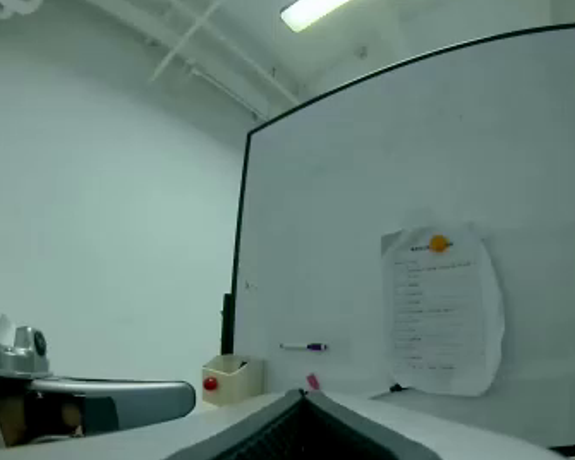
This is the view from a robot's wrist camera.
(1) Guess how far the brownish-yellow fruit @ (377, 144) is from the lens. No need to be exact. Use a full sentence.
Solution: I can't spot any brownish-yellow fruit.
(2) Which one's nearer, the magnet @ (440, 242) or point (328, 48)? Use a full sentence.
Solution: Between the magnet @ (440, 242) and point (328, 48), the one that comes first in depth is the magnet @ (440, 242).
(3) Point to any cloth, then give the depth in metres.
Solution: This photo doesn't show any cloth.
